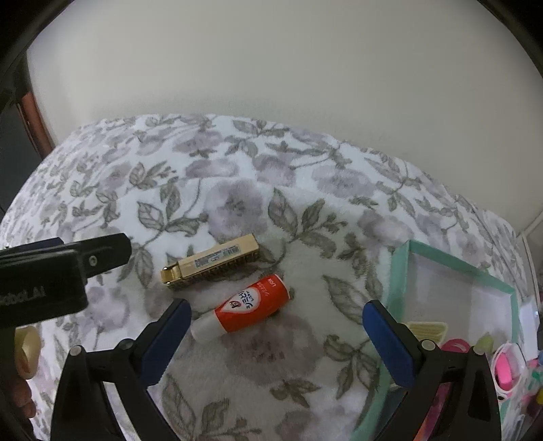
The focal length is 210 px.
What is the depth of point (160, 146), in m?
0.262
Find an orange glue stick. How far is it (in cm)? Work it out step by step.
Pixel: (259, 300)
Opposite edges: (230, 297), (247, 326)
Size in the image = sqrt((247 - 230)**2 + (326 - 297)**2) = 34 px
True size ~ 2.3 cm
Distance from the camera = focal length * true size / size in the image = 210 * 2.3 / 34 = 14.2 cm
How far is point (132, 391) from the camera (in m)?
0.040
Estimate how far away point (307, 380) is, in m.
0.125
